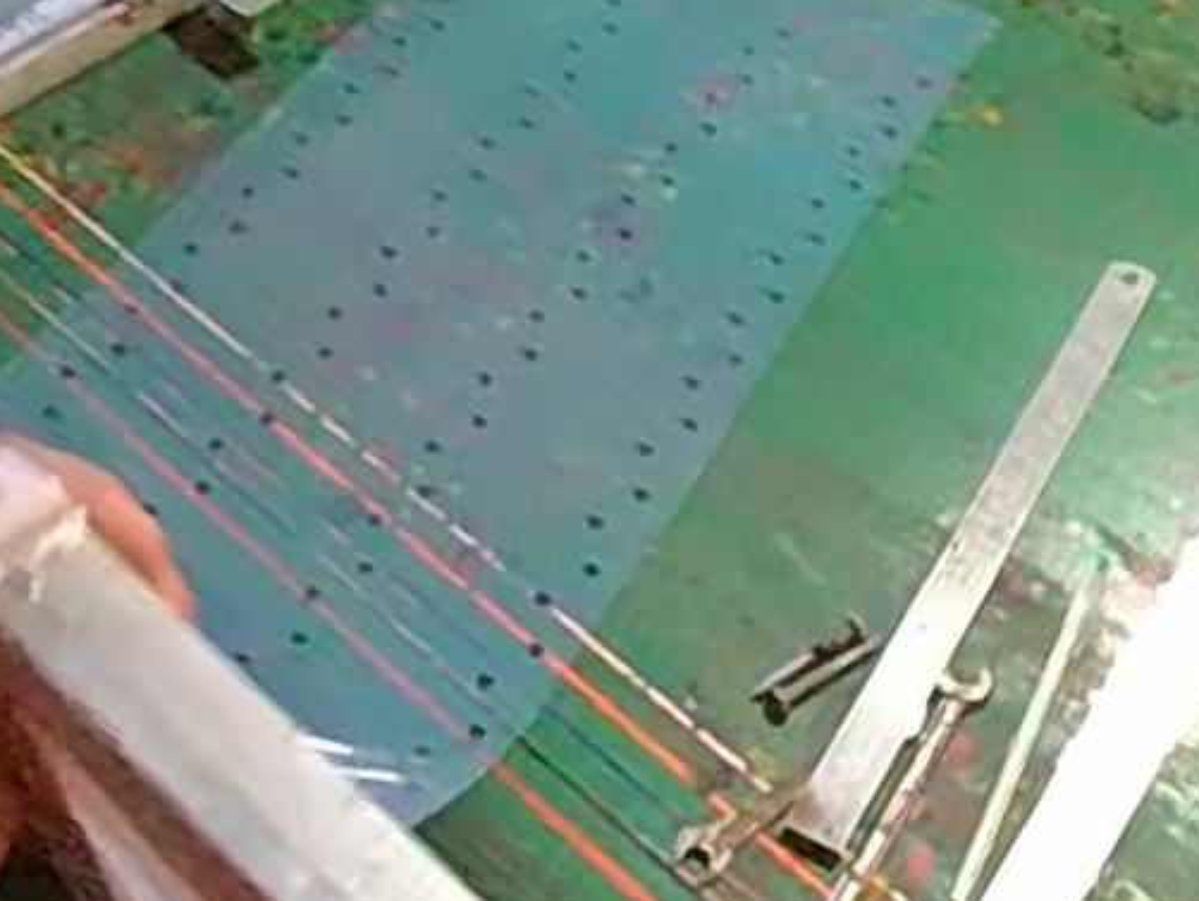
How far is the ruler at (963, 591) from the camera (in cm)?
75.5
